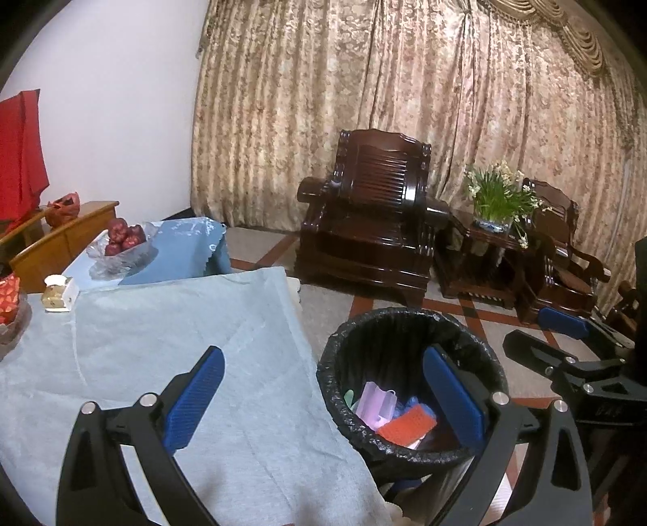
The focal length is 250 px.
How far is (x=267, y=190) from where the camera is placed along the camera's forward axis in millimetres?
2138

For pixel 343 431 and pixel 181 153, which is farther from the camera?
pixel 181 153

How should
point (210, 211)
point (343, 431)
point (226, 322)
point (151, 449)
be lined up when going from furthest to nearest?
point (210, 211), point (226, 322), point (343, 431), point (151, 449)

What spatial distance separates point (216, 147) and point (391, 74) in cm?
171.3

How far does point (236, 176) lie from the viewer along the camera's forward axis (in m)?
2.110

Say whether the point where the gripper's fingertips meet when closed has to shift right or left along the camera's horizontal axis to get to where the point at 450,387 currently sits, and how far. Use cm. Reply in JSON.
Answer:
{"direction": "right", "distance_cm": 5.0}

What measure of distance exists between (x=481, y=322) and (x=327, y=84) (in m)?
2.079

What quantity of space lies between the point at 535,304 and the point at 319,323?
1.447 metres

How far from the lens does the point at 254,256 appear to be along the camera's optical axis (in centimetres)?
179.0

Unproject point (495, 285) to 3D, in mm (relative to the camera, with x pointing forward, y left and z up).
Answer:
(1474, -1232, -72)

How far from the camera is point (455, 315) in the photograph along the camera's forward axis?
1338mm

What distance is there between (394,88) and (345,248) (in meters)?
1.369

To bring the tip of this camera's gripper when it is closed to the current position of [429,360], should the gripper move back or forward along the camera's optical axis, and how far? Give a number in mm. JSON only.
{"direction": "back", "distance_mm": 28}

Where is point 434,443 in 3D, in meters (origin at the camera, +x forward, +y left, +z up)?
(0.403, -0.238, -0.361)

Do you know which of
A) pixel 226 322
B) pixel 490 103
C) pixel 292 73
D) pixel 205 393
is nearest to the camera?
pixel 205 393

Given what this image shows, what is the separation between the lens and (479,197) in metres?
1.251

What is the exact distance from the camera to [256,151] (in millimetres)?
1981

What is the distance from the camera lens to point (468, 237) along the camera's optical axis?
1.306 meters

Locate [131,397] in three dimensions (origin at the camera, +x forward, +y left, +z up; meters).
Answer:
(0.267, 0.305, -0.193)

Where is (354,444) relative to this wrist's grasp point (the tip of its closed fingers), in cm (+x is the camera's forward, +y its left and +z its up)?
(12.8, -3.8, -17.8)

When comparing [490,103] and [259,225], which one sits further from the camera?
[259,225]

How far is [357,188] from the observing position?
173.7 cm

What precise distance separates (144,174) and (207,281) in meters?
1.869

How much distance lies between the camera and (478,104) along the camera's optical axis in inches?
52.23

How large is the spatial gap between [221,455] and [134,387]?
19.3cm

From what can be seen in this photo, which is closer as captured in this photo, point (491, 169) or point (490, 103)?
point (491, 169)

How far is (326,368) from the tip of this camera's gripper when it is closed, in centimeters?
24.8
